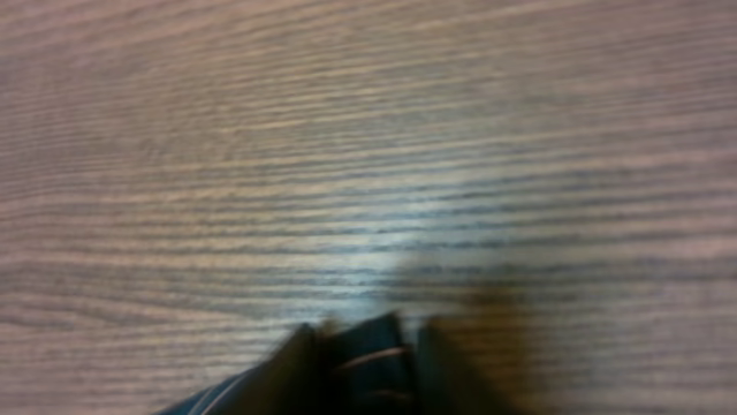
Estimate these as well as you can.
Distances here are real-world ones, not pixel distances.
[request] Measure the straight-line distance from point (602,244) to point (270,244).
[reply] 9 centimeters
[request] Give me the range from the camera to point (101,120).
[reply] 14 centimeters
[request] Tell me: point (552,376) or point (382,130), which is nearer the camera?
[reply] point (552,376)
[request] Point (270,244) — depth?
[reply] 11 centimeters
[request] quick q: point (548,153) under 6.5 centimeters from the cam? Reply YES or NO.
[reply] NO
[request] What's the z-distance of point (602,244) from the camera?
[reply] 10 centimeters
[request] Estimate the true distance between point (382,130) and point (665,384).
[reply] 10 centimeters
